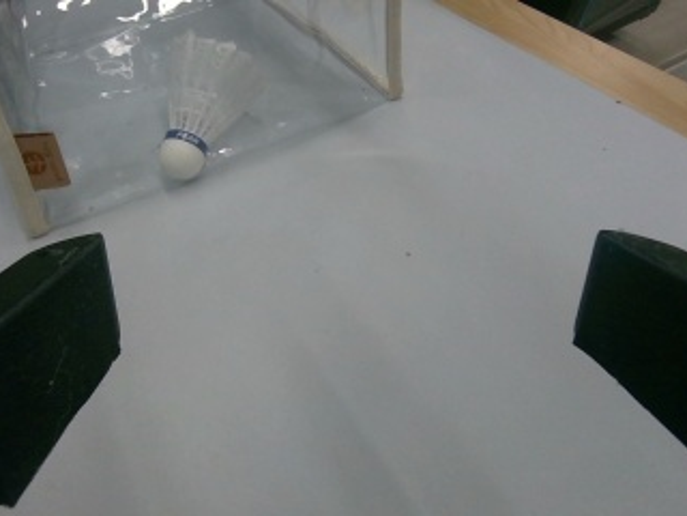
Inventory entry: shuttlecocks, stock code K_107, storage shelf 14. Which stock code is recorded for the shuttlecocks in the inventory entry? The recorded stock code is K_107.
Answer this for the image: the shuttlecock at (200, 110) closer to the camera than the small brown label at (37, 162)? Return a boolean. false
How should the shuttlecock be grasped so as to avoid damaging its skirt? Gently, by its rounded base.
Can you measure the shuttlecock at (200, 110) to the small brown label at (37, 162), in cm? 9.0
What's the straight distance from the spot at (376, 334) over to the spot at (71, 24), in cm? 38.2
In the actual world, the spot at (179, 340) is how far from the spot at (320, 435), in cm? 7.8
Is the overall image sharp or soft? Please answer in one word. Soft
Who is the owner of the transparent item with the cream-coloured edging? Cannot be determined from the photo.
